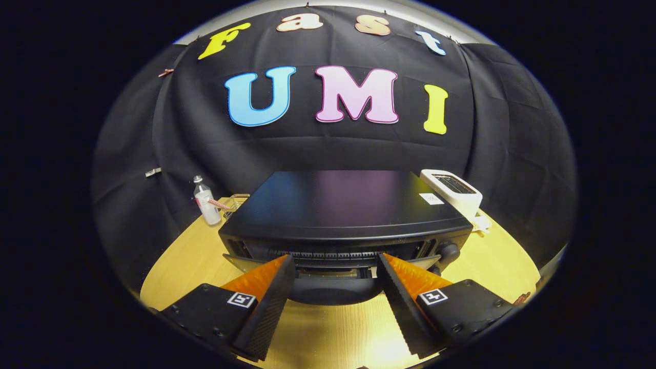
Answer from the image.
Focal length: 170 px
How far is the surface at (343, 180) from the surface at (370, 219) in mm?
about 124 mm
What's the distance from my viewpoint to the surface at (260, 271) in mm?
about 107 mm
What's the distance to the surface at (282, 87) from the camera position in mm?
about 539 mm
